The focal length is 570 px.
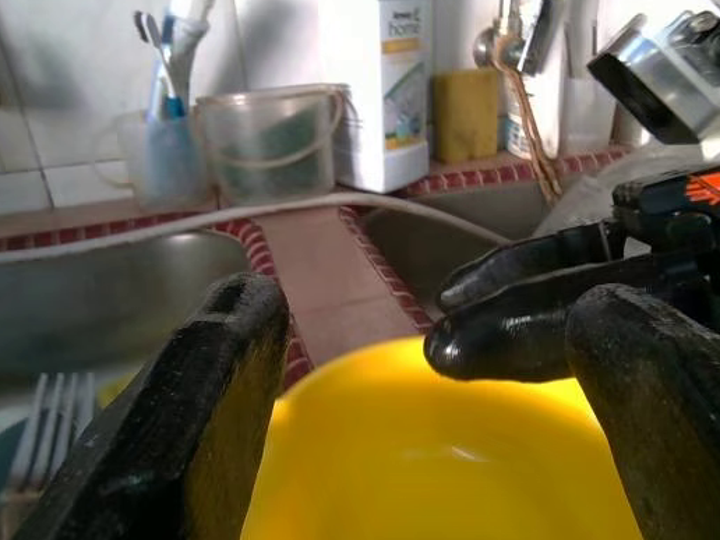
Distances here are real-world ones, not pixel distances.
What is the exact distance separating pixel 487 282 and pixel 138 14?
1.088 ft

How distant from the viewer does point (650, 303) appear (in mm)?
88

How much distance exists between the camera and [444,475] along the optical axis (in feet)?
0.592

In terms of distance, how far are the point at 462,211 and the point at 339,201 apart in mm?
131

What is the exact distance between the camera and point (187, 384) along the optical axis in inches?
2.67

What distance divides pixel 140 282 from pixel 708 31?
445 millimetres

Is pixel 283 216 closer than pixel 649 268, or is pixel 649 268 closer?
pixel 649 268

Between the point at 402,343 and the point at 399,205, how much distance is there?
1.069ft

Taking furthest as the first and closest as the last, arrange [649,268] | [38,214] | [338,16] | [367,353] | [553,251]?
1. [38,214]
2. [338,16]
3. [553,251]
4. [367,353]
5. [649,268]

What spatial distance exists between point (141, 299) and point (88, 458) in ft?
1.514

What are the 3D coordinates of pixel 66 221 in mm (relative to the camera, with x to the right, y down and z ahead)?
(-253, -43, 497)

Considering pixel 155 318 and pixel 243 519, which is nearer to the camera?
pixel 243 519

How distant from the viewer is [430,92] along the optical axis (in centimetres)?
57.2

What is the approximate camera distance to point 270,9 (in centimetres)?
51.2

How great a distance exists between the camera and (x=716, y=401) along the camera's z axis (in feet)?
0.211

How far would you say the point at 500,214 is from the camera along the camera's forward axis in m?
0.559

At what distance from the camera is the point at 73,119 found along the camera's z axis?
506 millimetres

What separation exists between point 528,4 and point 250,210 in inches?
13.12

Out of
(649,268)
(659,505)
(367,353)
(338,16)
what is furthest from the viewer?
(338,16)

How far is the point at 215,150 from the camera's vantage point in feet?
1.472

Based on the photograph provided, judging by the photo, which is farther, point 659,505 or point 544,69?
point 544,69

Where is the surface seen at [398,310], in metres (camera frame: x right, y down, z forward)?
(0.022, 0.023, 0.328)

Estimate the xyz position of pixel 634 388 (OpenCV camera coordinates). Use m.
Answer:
(0.040, 0.017, 0.080)
